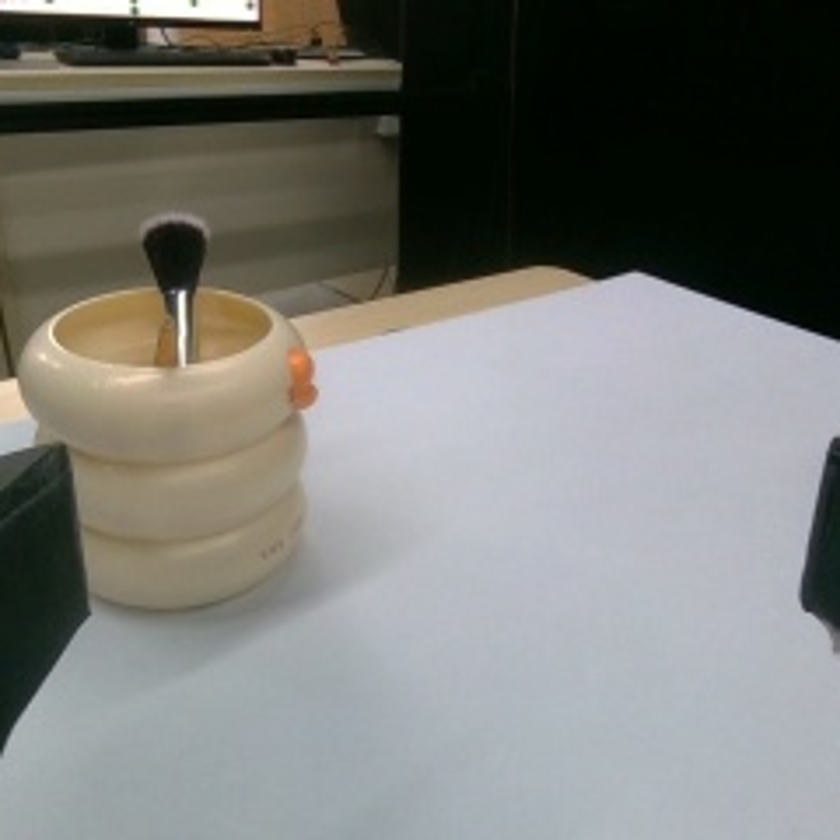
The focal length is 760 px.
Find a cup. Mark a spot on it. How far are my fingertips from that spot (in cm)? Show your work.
Where the fingertips would meet: at (432, 470), depth ≈ 11.4 cm
Cup: at (183, 435), depth ≈ 24.7 cm
Forward = object depth − fingertip depth = 24.7 − 11.4 = 13.3 cm
Right of the fingertips ≈ -6.9 cm
Down from the fingertips ≈ -0.2 cm
Distance = √(forward² + right² + down²) = √(13.3² + (-6.9)² + (-0.2)²) = 15.0 cm
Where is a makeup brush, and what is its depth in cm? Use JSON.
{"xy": [173, 232], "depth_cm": 29.5}
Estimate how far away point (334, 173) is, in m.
1.84
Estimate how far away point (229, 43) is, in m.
1.90
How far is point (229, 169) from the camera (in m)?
1.65
